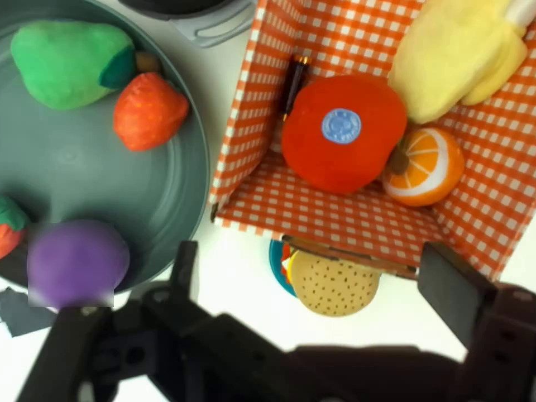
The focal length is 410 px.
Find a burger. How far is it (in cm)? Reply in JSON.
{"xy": [333, 283], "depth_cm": 29.6}
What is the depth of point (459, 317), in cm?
13.3
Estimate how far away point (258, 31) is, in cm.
20.1
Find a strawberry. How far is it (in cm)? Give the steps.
Pixel: (149, 112)
Edge pixels: (123, 143), (171, 86)
Size in pixels = sqrt((171 - 123)**2 + (143 - 86)**2) = 75 px
Actual size ~ 5.2 cm
Depth = focal length * actual size / size in pixels = 410 * 5.2 / 75 = 28.4 cm
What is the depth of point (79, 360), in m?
0.089
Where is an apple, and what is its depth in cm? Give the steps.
Pixel: (344, 134)
Edge pixels: (310, 183), (372, 76)
Size in pixels = sqrt((372 - 310)**2 + (183 - 76)**2) = 124 px
Actual size ~ 7.7 cm
Depth = focal length * actual size / size in pixels = 410 * 7.7 / 124 = 25.5 cm
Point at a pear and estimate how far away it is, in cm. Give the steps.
Pixel: (64, 63)
Edge pixels: (15, 65), (135, 65)
Size in pixels = 135 - 15 = 120 px
Actual size ~ 7.8 cm
Depth = focal length * actual size / size in pixels = 410 * 7.8 / 120 = 26.6 cm
